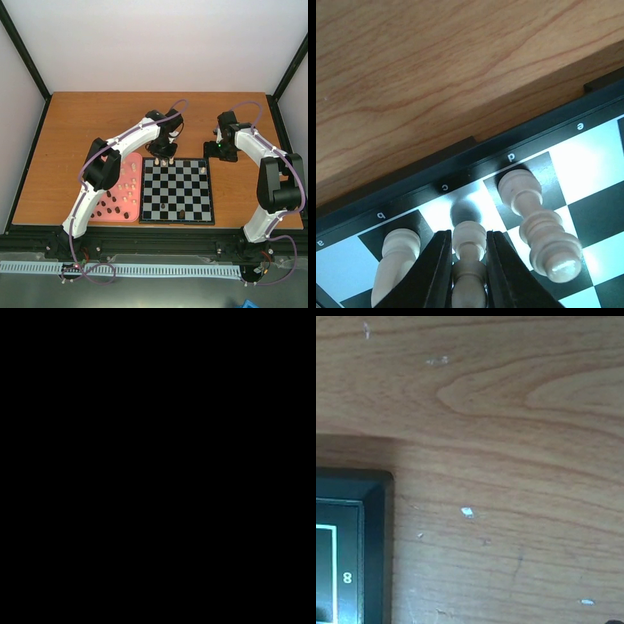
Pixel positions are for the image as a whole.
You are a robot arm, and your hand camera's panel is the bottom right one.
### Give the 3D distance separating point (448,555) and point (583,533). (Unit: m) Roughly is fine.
about 0.04 m

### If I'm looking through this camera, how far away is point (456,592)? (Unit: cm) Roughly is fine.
about 15 cm

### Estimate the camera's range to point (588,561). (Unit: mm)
about 146 mm

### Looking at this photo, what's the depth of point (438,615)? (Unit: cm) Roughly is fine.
about 15 cm

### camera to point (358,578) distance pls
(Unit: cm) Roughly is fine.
about 13 cm

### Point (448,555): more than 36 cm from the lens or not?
no

